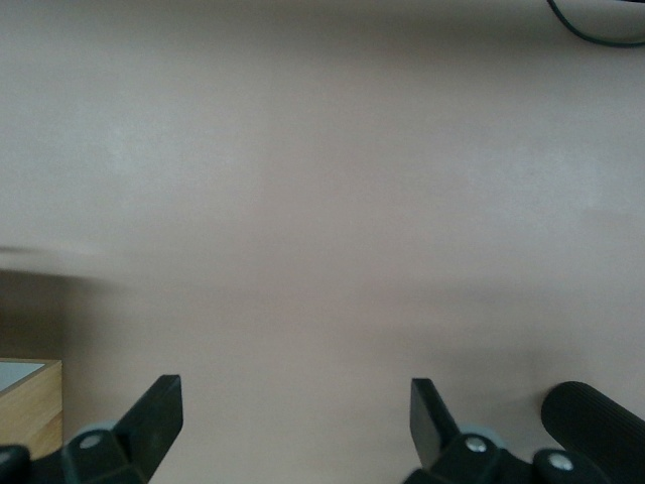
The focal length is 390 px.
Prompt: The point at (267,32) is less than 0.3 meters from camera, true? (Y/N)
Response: N

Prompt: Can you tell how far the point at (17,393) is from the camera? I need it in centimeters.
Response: 46.9 centimeters

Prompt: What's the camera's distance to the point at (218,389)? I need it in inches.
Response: 22.0 inches

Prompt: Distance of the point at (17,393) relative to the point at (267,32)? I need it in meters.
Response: 0.553 meters

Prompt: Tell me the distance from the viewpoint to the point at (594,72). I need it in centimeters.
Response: 54.0 centimeters

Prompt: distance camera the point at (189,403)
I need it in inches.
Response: 22.0 inches

